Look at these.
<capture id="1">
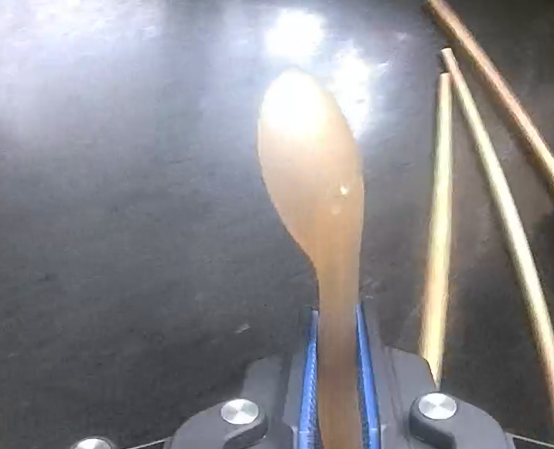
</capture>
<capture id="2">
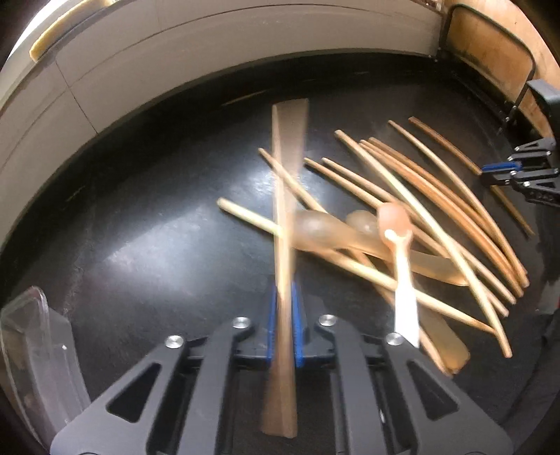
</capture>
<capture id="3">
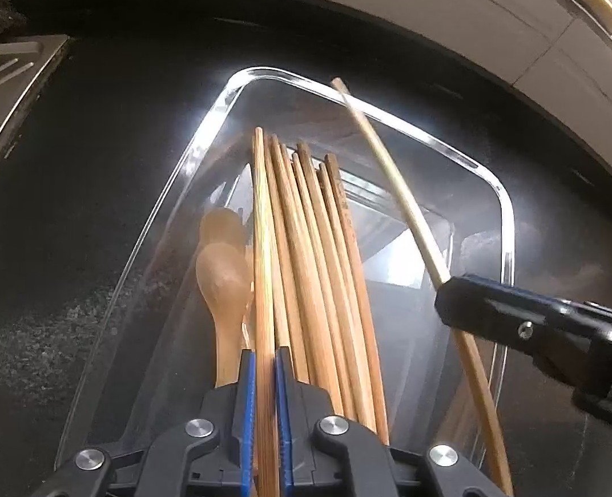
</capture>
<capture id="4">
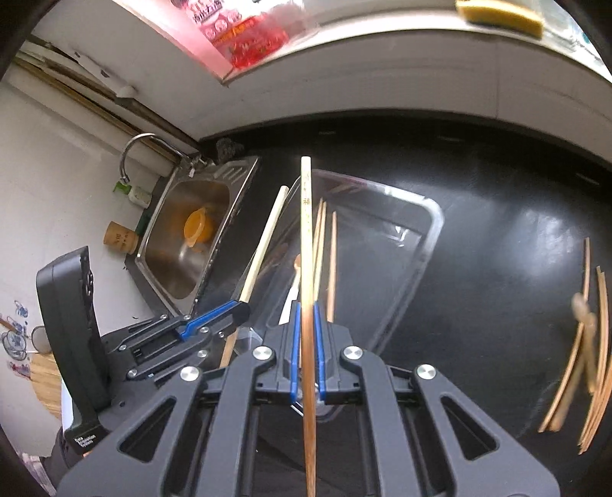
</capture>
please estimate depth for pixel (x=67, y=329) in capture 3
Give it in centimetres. 15.6
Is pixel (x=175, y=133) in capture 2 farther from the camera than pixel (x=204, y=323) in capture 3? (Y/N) Y
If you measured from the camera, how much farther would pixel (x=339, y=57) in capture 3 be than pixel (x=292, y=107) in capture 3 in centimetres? 7.5
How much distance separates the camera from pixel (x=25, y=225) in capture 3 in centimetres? 16.7
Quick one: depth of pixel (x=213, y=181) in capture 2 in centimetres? 18.2
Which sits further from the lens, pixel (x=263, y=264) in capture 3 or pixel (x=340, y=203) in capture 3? pixel (x=340, y=203) in capture 3
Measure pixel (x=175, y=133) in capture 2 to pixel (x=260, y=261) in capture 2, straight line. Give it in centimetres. 18.9
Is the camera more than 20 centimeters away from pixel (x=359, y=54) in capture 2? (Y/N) Y
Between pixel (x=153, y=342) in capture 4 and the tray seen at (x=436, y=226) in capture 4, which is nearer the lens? pixel (x=153, y=342) in capture 4
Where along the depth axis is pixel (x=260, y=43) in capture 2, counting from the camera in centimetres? 19.2
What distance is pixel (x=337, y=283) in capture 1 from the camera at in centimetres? 12.7
